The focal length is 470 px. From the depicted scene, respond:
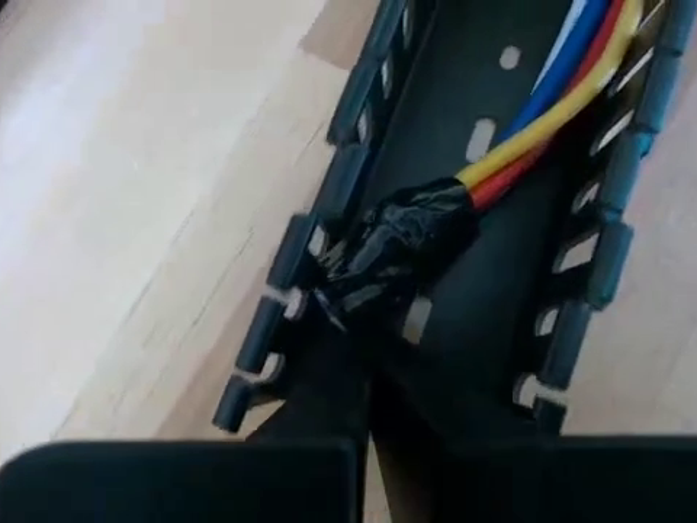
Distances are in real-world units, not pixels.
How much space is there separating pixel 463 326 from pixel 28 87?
0.143m

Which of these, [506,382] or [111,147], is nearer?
[506,382]

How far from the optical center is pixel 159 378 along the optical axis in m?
0.119

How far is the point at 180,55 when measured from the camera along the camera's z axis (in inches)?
5.29

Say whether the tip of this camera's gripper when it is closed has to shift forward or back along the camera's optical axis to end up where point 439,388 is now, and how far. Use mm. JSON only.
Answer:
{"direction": "back", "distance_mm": 36}

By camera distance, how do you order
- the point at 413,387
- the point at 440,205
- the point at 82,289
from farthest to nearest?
the point at 82,289
the point at 440,205
the point at 413,387

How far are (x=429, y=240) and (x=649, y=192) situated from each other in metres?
0.059

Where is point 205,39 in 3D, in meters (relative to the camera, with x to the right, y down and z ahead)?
(-0.042, -0.064, 0.135)

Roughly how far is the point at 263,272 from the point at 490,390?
0.061 m

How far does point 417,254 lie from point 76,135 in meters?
0.105

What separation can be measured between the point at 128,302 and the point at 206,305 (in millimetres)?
22

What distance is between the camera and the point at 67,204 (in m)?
0.129

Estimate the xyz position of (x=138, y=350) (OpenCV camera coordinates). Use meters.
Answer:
(-0.055, 0.023, 0.121)

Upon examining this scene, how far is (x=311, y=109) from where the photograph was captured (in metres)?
0.128

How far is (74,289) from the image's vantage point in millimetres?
125

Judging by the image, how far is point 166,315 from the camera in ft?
0.398

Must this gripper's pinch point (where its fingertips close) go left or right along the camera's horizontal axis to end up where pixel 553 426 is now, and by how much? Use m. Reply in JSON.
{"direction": "right", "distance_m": 0.032}

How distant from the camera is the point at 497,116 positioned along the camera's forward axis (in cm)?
11.8

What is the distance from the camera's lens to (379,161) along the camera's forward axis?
0.384 ft

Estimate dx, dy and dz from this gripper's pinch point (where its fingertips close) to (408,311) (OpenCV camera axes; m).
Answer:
(0.008, -0.008, 0.000)

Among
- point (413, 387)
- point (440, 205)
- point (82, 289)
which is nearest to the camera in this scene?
point (413, 387)

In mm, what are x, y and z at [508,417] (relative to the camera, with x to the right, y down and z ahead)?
(22, 22, 66)

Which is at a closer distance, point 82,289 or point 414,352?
point 414,352

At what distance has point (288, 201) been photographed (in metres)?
0.123

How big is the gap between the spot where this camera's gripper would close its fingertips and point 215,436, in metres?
0.046

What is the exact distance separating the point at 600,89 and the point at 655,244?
3.9 cm
